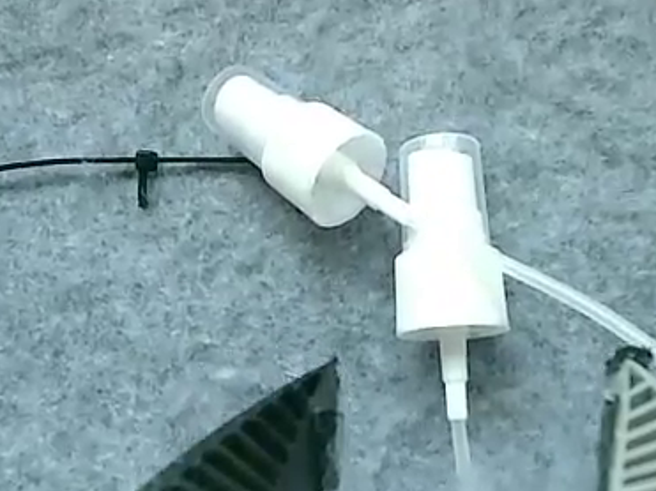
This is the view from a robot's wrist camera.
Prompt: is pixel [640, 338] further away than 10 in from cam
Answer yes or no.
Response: no

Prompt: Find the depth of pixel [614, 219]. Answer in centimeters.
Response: 16.8 cm

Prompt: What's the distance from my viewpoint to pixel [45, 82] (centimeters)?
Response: 22.5 cm

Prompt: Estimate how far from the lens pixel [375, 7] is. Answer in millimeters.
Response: 195 mm

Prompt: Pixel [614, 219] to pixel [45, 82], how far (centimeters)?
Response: 15.5 cm

